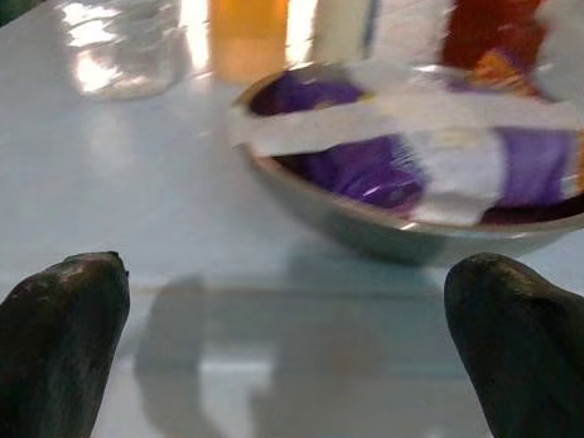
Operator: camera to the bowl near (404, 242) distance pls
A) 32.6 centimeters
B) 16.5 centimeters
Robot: B)
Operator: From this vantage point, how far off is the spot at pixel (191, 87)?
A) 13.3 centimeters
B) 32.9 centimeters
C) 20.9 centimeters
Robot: B)
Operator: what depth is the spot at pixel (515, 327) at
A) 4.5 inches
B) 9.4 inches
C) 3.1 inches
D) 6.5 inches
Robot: C)
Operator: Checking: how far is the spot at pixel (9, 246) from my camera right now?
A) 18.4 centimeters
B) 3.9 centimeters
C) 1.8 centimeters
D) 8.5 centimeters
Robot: A)
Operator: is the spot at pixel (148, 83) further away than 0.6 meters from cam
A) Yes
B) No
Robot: B)
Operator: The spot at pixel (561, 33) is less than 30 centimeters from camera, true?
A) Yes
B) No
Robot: B)
